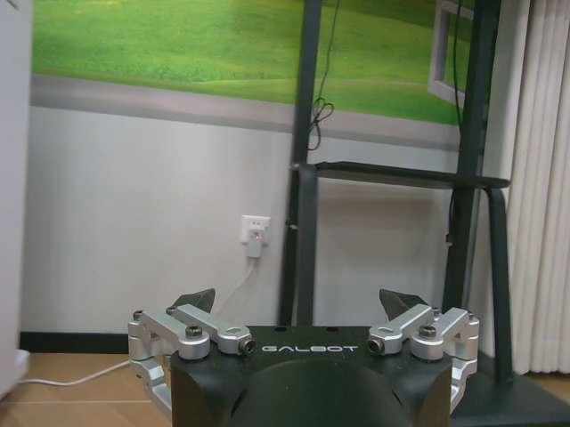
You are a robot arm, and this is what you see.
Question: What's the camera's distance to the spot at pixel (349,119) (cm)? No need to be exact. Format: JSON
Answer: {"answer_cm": 106}

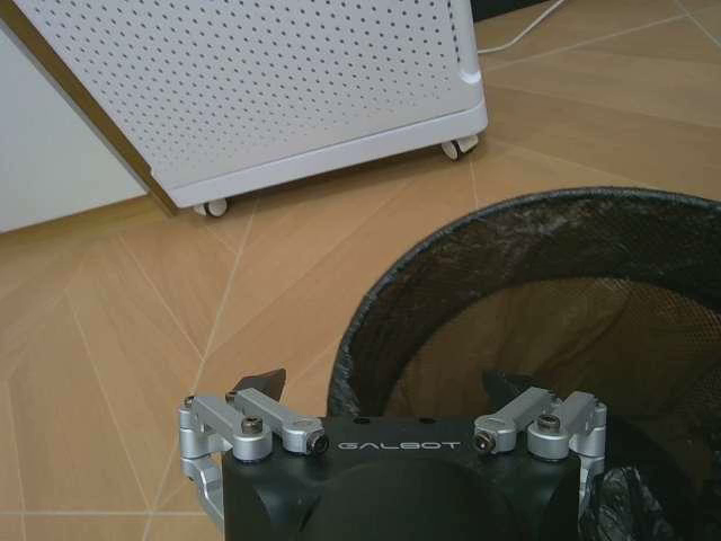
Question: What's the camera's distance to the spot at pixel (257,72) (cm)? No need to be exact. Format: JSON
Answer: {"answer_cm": 68}

